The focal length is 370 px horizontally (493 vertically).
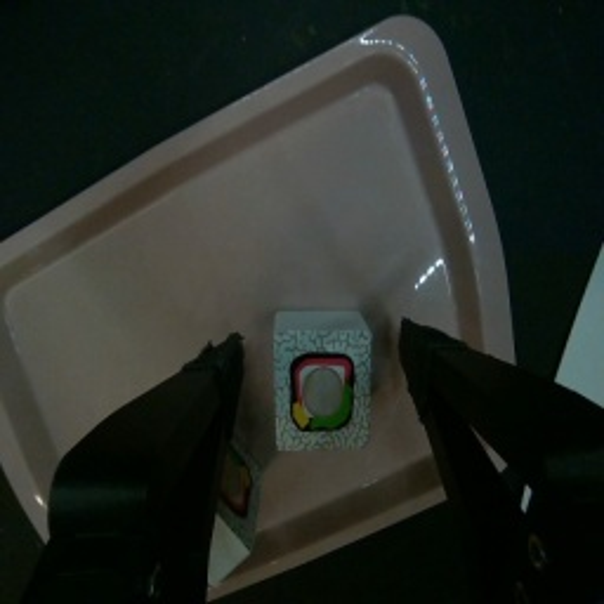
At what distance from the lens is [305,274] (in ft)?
0.56

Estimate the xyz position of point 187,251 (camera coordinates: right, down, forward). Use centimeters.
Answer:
(-5.3, -1.7, 17.0)

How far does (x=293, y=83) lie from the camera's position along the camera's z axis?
14.8cm

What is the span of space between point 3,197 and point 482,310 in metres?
0.22

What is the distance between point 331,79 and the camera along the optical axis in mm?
150

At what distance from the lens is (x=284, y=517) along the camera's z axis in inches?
7.48

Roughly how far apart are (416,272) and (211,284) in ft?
0.31

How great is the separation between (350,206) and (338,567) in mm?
140

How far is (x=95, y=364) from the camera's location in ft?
0.58

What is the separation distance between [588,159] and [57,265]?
246 mm

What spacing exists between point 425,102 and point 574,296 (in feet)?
0.33

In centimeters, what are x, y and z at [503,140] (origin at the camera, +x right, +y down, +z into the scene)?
(8.9, -5.4, 16.4)

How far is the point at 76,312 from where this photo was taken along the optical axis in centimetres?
17.5

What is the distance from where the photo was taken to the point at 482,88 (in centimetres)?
16.1

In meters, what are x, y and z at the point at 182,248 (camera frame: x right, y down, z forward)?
(-0.055, -0.018, 0.170)

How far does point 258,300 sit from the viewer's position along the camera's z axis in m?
0.17

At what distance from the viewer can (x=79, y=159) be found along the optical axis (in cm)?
16.6

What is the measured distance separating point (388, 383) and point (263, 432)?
6.4 centimetres
